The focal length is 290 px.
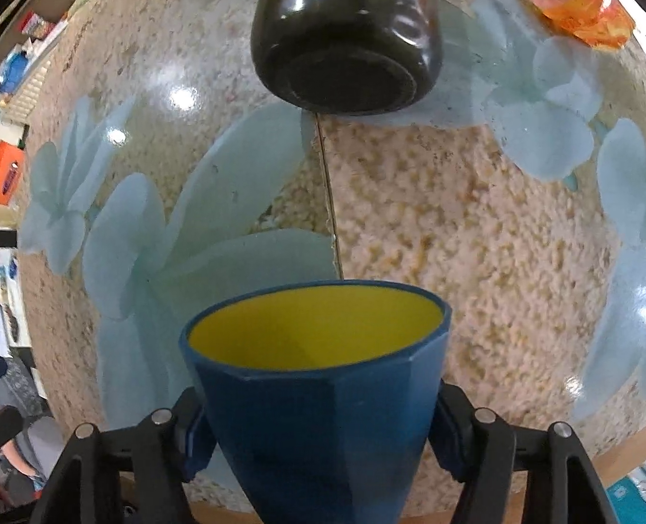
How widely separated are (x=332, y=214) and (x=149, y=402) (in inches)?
6.19

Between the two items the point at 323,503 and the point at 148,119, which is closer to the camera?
the point at 323,503

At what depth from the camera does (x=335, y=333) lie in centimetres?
10.3

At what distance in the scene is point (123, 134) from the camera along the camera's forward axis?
0.467 feet

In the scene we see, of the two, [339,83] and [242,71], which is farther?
[242,71]

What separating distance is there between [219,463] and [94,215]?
17.9 cm

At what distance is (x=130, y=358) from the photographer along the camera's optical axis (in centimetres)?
14.4

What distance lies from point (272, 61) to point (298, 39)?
12 millimetres

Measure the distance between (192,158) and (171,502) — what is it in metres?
0.145

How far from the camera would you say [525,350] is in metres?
0.108

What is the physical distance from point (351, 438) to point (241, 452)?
0.097 ft

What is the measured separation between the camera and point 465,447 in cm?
6.1

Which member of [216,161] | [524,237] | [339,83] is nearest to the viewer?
[339,83]

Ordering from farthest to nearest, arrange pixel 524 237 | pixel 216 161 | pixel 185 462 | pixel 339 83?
pixel 216 161 → pixel 524 237 → pixel 339 83 → pixel 185 462

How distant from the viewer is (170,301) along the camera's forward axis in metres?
0.137

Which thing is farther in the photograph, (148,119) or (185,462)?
(148,119)

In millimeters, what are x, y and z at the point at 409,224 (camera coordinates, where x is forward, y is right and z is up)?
(117, 36, 16)

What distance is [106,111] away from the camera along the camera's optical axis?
0.146 metres

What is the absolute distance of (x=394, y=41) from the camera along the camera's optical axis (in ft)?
0.211

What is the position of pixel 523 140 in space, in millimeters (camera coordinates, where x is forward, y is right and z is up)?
(106, 96, 60)

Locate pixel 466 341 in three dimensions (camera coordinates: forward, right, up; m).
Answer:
(0.114, 0.063, -0.034)

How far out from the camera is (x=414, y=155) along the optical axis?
116 millimetres

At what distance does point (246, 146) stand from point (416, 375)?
121mm
